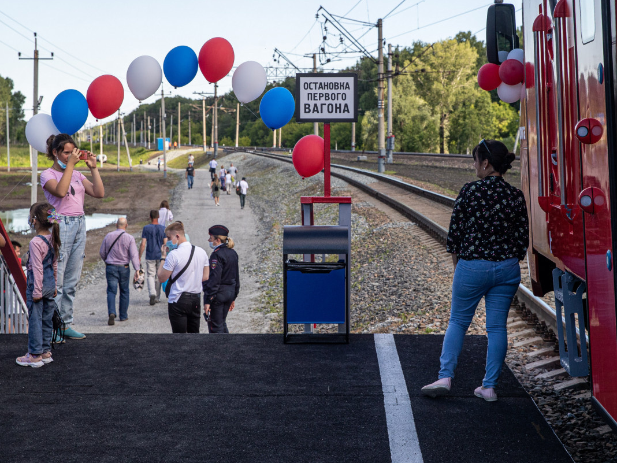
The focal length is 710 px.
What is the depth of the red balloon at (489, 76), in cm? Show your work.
Edges: (489, 62), (489, 90)
True size ≈ 26.2 cm
Size in pixels = 90 - 62 = 28 px
Depth = focal length × true size / size in pixels = 710 × 26.2 / 28 = 664.4 cm
